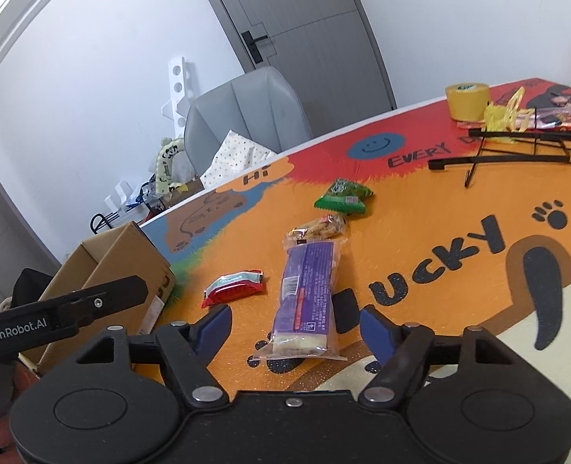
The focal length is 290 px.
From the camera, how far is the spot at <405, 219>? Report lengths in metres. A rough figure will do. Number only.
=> 0.28
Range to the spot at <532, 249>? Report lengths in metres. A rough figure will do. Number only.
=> 0.18
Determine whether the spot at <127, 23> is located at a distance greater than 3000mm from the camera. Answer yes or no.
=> no
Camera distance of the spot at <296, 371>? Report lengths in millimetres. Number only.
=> 204
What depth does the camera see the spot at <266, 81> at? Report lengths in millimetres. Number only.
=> 961
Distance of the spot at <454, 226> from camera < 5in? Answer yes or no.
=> no
